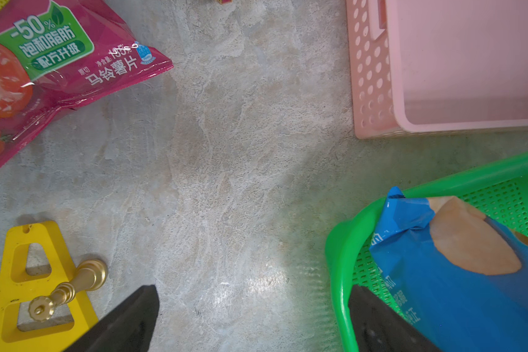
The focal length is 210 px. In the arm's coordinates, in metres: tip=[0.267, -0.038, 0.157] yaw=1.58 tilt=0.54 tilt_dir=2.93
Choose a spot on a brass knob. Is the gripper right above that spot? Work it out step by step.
Brass knob: at (42, 307)
Spot straight below the gripper: (238, 226)
Gap right in the picture ~ -0.154 m
Gap up in the picture ~ -0.043 m
Picture right, in the arm's axes = (cos(yaw), sin(yaw)) = (cos(1.58), sin(1.58)) = (-0.009, 1.000)
Picture up, in the arm's axes = (-sin(yaw), cos(yaw)) = (-1.000, -0.009)
Move = gap right * picture right + gap up * picture up = -0.154 * (-0.009, 1.000) + (-0.043) * (-1.000, -0.009) = (0.044, -0.154) m
New position = tip + move = (0.267, -0.038) + (0.044, -0.154) = (0.311, -0.192) m
Distance to move = sqrt(0.044**2 + (-0.154)**2) = 0.160 m
Lined up (within 0.02 m)? 0.160 >= 0.02, so no
